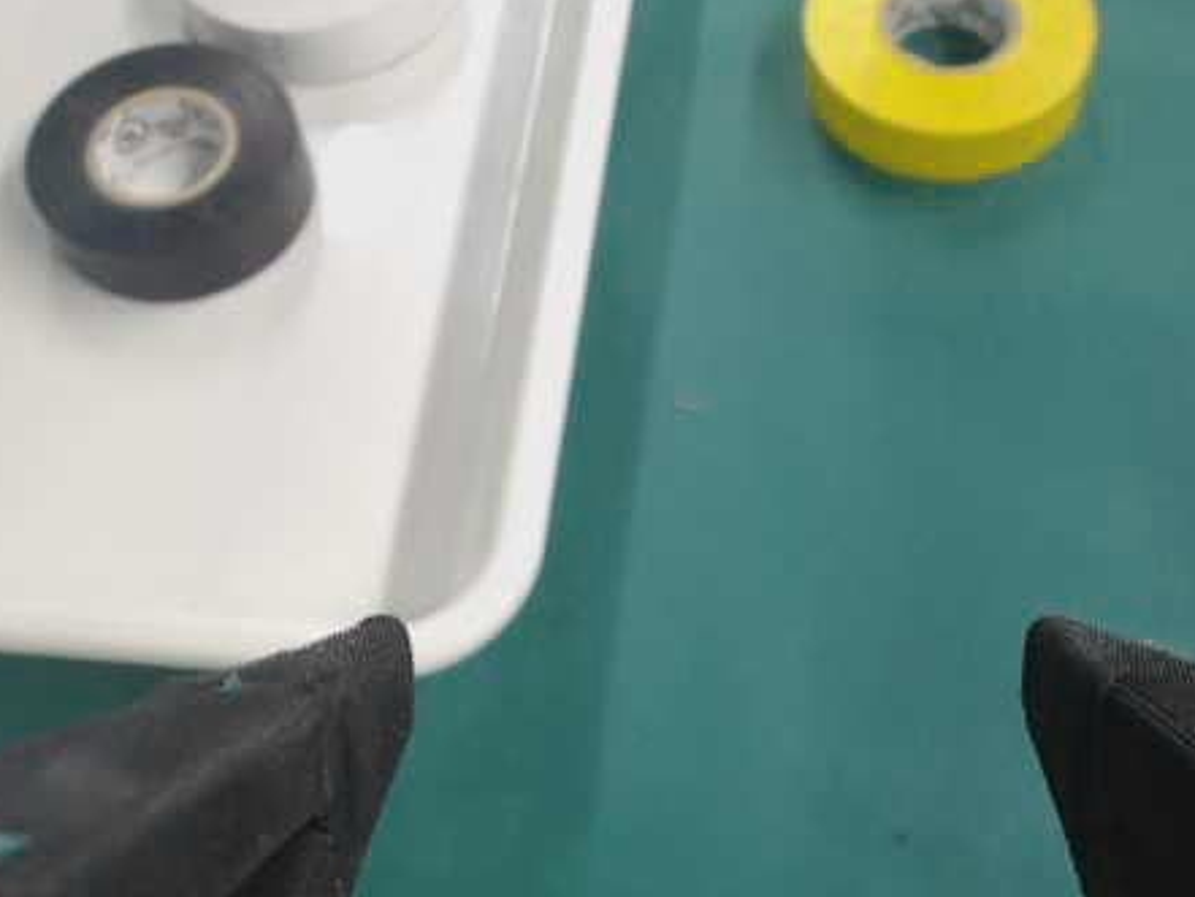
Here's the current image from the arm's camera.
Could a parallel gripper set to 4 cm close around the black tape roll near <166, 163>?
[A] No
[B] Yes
A

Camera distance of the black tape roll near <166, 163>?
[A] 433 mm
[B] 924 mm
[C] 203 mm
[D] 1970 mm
A

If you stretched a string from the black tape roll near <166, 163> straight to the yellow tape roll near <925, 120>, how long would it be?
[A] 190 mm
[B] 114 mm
A

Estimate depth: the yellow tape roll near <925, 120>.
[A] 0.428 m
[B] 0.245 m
A

